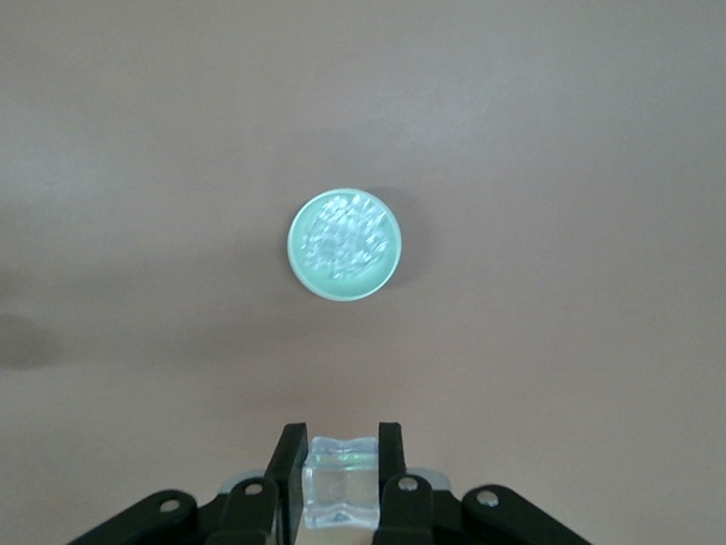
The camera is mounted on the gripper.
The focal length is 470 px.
Distance from the surface at (283, 245) to the surface at (563, 480) in m? Just the number.
0.53

Pick the farther one: the surface at (563, 480) or the surface at (179, 35).
surface at (563, 480)

For this image, determine the depth of the surface at (201, 99). Give it in m. Just the number.
0.57

